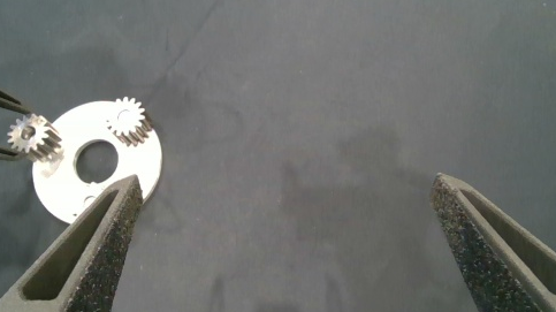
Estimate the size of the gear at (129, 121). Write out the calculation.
True span ≈ 4.1 cm
Edge pixels: (116, 136), (142, 107)
Span in pixels = √((142 - 116)² + (136 - 107)²) = 39 px
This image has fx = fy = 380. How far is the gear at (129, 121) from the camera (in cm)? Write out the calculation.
Distance = focal length · true span / span in pixels = 380 · 4.1 / 39 = 39.9 cm
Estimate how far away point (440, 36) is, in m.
0.41
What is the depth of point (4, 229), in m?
0.39
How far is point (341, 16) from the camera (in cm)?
42.4
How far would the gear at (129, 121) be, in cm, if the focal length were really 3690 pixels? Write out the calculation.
Distance = focal length · true span / span in pixels = 3690 · 4.1 / 39 = 387.9 cm
